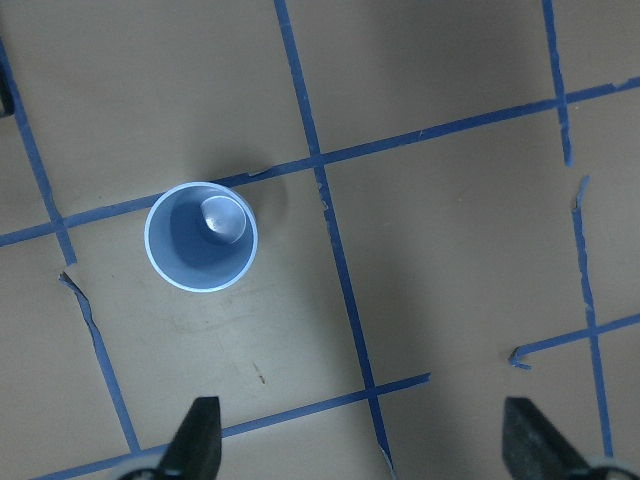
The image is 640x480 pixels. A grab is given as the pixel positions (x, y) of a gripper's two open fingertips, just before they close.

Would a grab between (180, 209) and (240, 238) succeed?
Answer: No

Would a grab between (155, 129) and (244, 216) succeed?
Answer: No

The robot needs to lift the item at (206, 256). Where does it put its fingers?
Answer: [[163, 189], [247, 274]]

